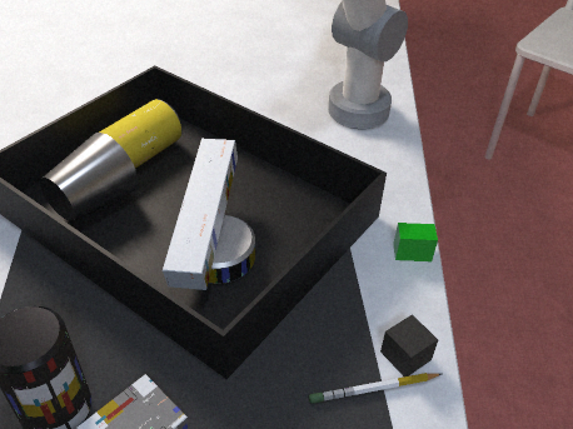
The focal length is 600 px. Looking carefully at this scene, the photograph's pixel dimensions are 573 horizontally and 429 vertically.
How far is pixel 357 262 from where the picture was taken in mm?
730

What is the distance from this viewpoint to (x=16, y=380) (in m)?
0.48

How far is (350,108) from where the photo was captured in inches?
35.58

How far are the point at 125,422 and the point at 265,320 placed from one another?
0.546ft

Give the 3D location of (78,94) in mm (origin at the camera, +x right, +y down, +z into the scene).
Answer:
(-339, -195, 973)

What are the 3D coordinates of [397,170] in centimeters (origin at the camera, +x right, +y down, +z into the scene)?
(15.7, -6.2, 85.6)

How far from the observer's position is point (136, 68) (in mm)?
1037

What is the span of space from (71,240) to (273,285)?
23.5 cm

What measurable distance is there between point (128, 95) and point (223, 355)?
18.10 inches

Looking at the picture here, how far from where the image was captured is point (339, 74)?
1039 mm

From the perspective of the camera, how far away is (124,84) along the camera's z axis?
0.86 metres

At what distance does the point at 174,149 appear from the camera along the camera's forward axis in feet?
2.86

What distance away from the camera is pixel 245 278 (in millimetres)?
701

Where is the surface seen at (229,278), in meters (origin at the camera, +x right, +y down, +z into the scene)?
(-0.065, 0.072, 0.686)

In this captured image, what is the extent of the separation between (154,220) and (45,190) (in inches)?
5.33

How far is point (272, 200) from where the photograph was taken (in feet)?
2.62
